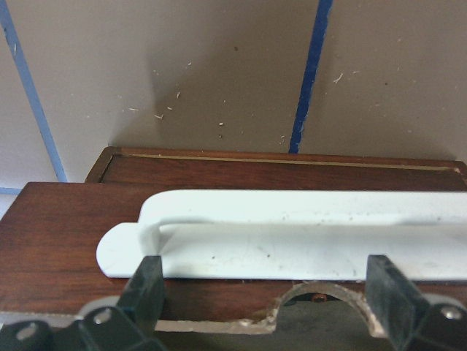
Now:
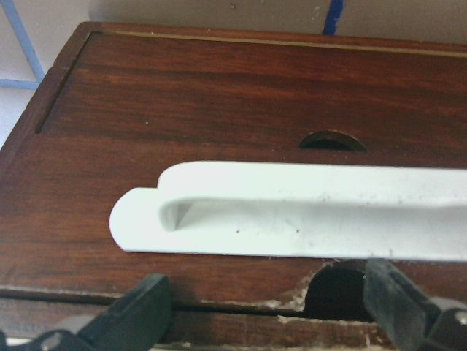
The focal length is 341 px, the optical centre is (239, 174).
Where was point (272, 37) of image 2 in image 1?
[250, 156]
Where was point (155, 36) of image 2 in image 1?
[161, 157]
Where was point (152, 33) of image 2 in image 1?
[159, 155]
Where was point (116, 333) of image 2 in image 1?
on the gripper
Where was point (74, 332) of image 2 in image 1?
on the gripper
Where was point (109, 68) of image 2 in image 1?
[126, 183]
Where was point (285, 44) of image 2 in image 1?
[260, 162]
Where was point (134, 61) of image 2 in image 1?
[146, 178]
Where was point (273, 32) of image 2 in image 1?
[251, 152]
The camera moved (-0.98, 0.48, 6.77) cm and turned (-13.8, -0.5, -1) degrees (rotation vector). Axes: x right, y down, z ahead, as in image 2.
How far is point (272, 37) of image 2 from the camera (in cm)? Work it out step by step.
Match in image 1: (250, 156)
Lens distortion: small
With the camera's turn undone = (250, 156) rotated by (13.8, 0.5, 1) degrees = (255, 71)
Parallax in y = 71 - 37 = 34 px
Pixels from centre = 71 - 174 = -103 px
Depth = (focal length * move down - pixels from centre * move ahead) / parallax = (341 * 0.48 - (-103) * 6.77) / 34 = (163.68 - (-697.31)) / 34 = 860.99 / 34 = 25.3 cm
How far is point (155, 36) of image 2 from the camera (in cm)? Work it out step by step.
Match in image 1: (161, 157)
Lens distortion: small
With the camera's turn undone = (161, 157) rotated by (13.8, 0.5, 1) degrees = (162, 71)
Parallax in y = 71 - 36 = 35 px
Pixels from centre = 71 - 174 = -103 px
Depth = (focal length * move down - pixels from centre * move ahead) / parallax = (341 * 0.48 - (-103) * 6.77) / 35 = (163.68 - (-697.31)) / 35 = 860.99 / 35 = 24.6 cm
